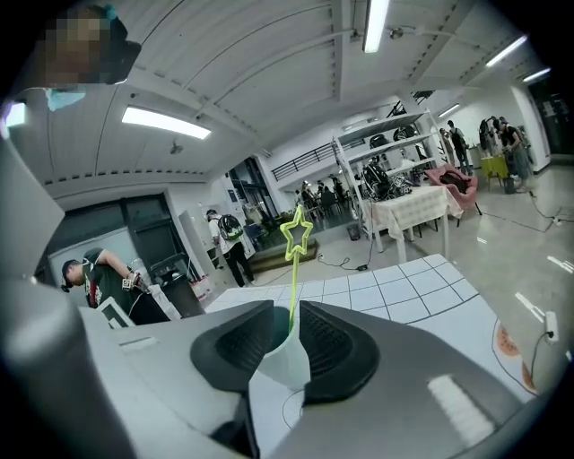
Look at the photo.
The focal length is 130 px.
**Question:** Camera distance of point (187, 160)?
(1) 11.12 m (2) 1.05 m (3) 5.06 m (4) 2.30 m
**Answer:** (4) 2.30 m

**Question:** Camera distance of point (230, 277)?
(1) 2.72 m (2) 5.66 m
**Answer:** (1) 2.72 m

**Question:** Camera distance of point (164, 212)?
(1) 2.39 m (2) 1.23 m
**Answer:** (1) 2.39 m

**Question:** Camera distance of point (387, 207)?
(1) 0.95 m (2) 1.43 m
**Answer:** (1) 0.95 m

**Question:** Camera distance of point (187, 263)?
(1) 2.58 m (2) 4.98 m
**Answer:** (1) 2.58 m

**Question:** Camera distance of point (247, 136)?
(1) 0.83 m (2) 1.63 m (3) 1.16 m (4) 2.28 m
**Answer:** (4) 2.28 m

